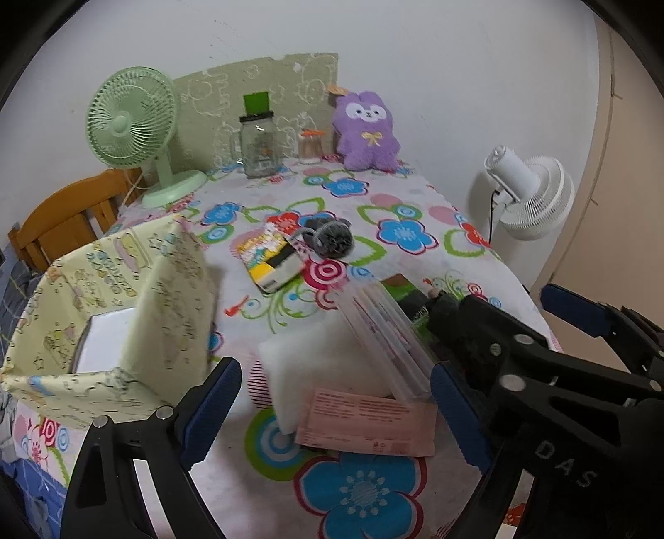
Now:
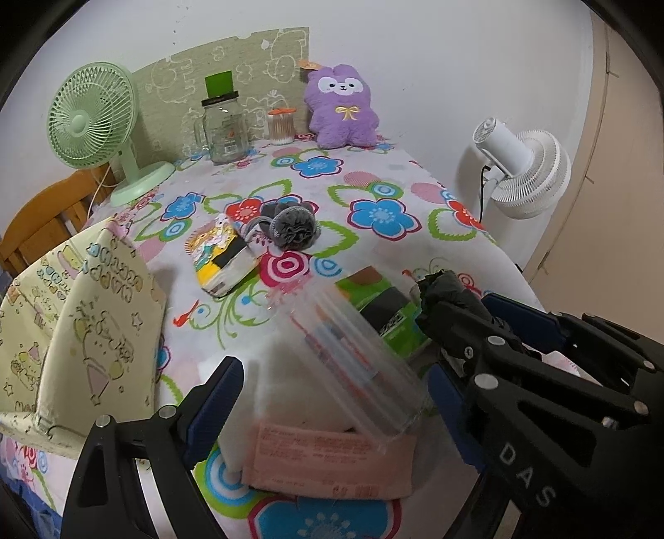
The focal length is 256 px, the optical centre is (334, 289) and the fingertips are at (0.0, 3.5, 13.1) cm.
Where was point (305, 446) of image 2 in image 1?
[352, 407]
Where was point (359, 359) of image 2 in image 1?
[399, 335]
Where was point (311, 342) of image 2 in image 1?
[360, 324]
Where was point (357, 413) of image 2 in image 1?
[396, 378]
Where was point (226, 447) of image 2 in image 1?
[282, 412]
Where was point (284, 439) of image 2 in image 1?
[335, 401]
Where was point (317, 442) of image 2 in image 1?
[362, 404]
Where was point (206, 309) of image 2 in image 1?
[256, 303]
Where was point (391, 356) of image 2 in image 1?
[420, 339]
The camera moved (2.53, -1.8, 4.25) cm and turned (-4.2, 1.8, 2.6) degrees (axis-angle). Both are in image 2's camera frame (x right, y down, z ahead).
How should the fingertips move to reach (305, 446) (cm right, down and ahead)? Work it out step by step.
Same point in image 1: (352, 407)
Lens distortion: too large to triangulate
Depth ≈ 11.5 cm
Right of the camera ≈ -1.5 cm
Down from the camera ≈ 8.2 cm
From the fingertips = (right, down, depth) - fingertips = (-1.5, 8.2, 11.5) - (0.0, 3.5, 13.1) = (-1.5, 4.7, -1.6) cm
Between the fingers? no
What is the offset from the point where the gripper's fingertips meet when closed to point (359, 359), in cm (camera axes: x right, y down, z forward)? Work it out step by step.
Same point in image 1: (399, 335)
Lens distortion: small
Corrected for the turn = (399, 335) rotated by (4.2, -1.8, -2.6) degrees = (391, 313)
Shift in y = 313 - 359 = -46 px
Pixels from centre = 313 - 289 = 24 px
Depth = (focal length × move down - pixels from centre × move ahead) / shift = (256 × (-1.8) - 24 × 4.25) / (-46) = (-460.8 - 102) / (-46) = -562.8 / (-46) = 12.2 cm
Right of the camera = (x - centre x) × depth / focal length = (359 - 334) × 12.2 / 256 = 1.2 cm
Down from the camera = (y - centre y) × depth / focal length = (359 - 289) × 12.2 / 256 = 3.3 cm
From the fingertips = (right, down, depth) - fingertips = (1.2, 3.3, 12.2) - (0.0, 3.5, 13.1) = (1.2, -0.2, -0.9) cm
Between the fingers? yes
